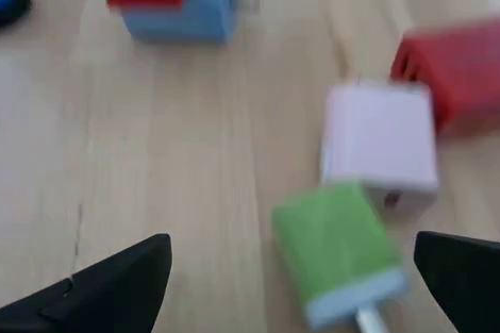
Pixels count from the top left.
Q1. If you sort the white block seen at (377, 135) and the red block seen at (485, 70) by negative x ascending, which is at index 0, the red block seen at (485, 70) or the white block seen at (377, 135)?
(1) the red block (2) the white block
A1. 1

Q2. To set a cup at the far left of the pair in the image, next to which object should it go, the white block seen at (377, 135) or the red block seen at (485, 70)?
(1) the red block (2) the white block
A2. 2

